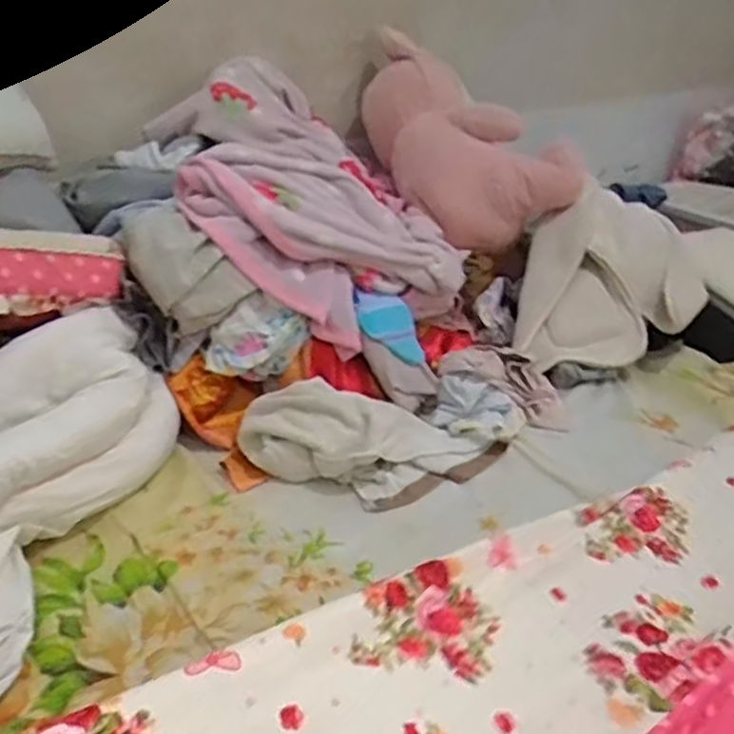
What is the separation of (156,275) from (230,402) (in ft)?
0.673

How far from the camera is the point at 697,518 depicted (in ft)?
2.632

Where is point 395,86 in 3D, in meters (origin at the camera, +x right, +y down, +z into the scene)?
(0.058, -0.584, 1.508)

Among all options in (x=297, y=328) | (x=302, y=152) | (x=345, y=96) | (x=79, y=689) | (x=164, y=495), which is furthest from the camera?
(x=345, y=96)

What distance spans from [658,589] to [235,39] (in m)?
1.211

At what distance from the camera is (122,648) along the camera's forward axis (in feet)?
2.237

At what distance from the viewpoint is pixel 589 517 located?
80.0 centimetres

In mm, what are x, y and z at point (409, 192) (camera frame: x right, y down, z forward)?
(80, -331, 1372)

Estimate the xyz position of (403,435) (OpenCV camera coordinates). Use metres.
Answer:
(0.049, 0.092, 0.967)

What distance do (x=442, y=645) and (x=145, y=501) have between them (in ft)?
1.476

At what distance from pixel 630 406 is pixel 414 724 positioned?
30.52 inches

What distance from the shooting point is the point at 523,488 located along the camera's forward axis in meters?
0.962

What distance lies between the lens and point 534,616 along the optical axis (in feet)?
2.146

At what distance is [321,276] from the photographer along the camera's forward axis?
3.291 feet

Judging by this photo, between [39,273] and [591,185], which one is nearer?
[39,273]

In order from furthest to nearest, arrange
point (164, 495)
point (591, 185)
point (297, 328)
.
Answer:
point (591, 185), point (297, 328), point (164, 495)

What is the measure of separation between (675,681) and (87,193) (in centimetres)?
97.8

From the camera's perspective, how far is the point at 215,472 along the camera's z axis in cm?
92.6

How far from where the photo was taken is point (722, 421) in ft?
3.681

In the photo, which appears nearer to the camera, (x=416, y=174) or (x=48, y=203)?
(x=48, y=203)

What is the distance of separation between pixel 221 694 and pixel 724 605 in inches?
19.45

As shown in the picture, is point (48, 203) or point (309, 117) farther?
point (309, 117)

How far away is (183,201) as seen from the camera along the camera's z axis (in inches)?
39.65
